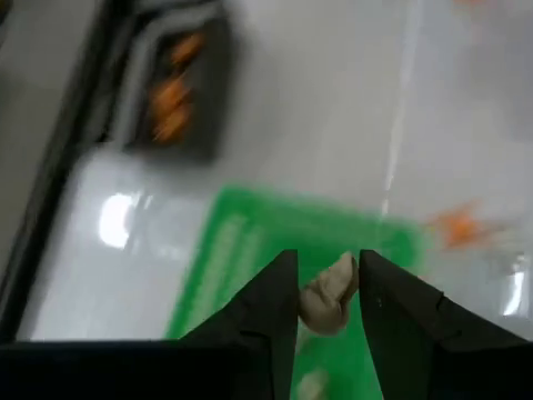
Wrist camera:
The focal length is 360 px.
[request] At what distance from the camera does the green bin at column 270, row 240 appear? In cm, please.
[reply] It's 23.3cm away.
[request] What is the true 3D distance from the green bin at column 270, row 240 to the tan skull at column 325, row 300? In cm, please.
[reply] Straight line: 12.9cm.
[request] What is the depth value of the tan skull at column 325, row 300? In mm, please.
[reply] It's 107mm away.
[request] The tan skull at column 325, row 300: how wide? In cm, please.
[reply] About 1.4cm across.
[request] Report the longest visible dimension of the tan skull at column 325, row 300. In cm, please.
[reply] 2.2cm or so.
